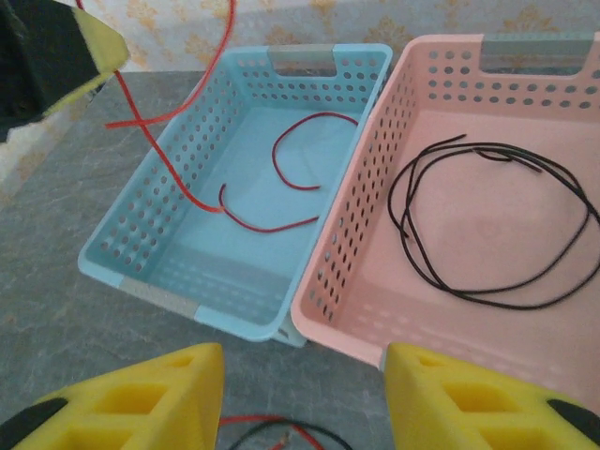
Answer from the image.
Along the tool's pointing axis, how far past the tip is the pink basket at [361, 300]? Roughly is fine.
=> approximately 18cm
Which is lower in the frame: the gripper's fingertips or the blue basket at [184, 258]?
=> the gripper's fingertips
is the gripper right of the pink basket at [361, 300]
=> nope
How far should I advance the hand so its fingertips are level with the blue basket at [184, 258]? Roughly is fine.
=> approximately 26cm
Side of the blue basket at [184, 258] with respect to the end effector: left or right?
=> left
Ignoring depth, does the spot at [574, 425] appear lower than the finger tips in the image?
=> yep
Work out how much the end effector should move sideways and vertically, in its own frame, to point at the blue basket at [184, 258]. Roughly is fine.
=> left by 13cm / down by 13cm
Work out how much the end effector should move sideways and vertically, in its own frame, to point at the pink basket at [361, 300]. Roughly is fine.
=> right by 5cm / down by 12cm
